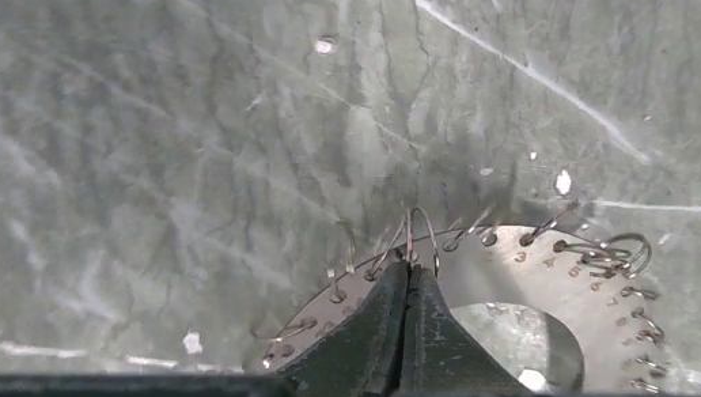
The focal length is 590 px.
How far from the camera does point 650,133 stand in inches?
7.81

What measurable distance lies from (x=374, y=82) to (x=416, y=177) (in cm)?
3.5

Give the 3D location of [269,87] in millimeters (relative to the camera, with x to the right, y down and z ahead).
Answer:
(-25, -36, 197)

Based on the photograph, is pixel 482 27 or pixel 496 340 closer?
pixel 482 27

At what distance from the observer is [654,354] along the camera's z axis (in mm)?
210

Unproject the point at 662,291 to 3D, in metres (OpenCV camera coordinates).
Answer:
(0.119, 0.036, 0.209)

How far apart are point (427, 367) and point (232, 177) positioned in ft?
0.44

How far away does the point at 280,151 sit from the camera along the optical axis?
201mm

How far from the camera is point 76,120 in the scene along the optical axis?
20.0 centimetres

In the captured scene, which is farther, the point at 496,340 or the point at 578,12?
the point at 496,340

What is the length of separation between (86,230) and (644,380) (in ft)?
0.68

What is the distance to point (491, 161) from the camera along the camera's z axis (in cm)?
20.1

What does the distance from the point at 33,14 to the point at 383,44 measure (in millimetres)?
107

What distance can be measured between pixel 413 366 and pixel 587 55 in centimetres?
15.1

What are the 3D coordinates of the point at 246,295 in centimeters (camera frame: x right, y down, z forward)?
(-3.5, 3.4, 21.0)

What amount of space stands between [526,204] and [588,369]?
0.07m

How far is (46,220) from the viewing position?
0.675 ft

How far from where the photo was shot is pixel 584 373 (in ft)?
0.71

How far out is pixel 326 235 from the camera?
0.21 metres

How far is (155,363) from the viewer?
0.704 ft
